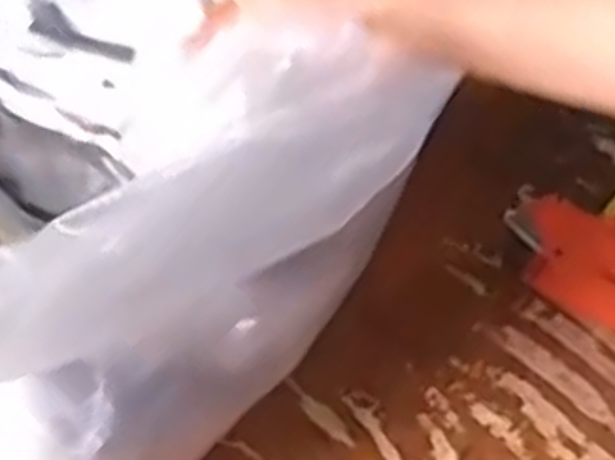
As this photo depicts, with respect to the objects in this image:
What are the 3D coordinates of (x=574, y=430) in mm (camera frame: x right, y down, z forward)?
(184, 140, 803)

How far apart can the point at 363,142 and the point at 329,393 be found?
34.6cm

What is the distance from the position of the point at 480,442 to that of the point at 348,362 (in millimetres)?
105

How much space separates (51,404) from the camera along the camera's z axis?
0.570 metres

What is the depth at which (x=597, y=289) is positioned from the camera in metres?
0.805

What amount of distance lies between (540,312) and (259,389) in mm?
285

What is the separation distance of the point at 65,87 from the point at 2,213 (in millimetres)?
99

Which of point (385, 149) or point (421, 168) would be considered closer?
point (385, 149)

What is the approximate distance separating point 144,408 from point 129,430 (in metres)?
0.014

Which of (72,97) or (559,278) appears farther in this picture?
(559,278)

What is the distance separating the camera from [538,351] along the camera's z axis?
0.822 metres

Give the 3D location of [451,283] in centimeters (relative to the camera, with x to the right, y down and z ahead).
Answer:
(10.4, 3.9, 82.6)

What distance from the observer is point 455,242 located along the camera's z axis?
829mm

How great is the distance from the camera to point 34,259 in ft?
1.314

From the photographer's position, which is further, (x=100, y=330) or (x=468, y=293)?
(x=468, y=293)

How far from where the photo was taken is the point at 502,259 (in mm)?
834

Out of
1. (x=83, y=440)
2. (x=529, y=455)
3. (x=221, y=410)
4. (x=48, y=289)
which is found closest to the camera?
(x=48, y=289)

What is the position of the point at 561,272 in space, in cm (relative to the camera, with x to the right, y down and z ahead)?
(17.7, 3.0, 81.0)

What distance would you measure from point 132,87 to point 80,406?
168mm

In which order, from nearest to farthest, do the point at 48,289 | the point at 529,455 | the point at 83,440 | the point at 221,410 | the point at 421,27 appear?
the point at 48,289 → the point at 421,27 → the point at 83,440 → the point at 221,410 → the point at 529,455

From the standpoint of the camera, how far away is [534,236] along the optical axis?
2.639ft

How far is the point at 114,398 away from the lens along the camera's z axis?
22.01 inches

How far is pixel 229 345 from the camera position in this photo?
604 millimetres
